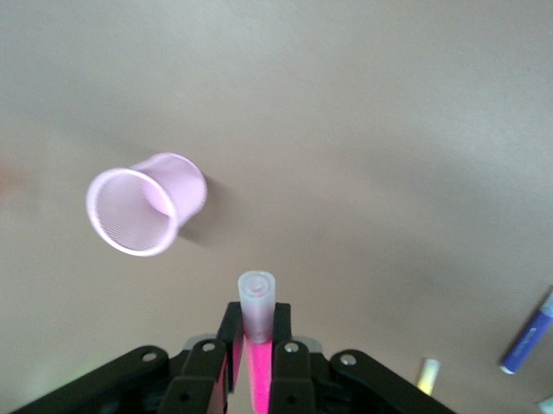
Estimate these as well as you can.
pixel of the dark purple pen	<529, 332>
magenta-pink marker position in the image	<257, 297>
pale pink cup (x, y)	<145, 203>
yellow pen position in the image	<429, 375>
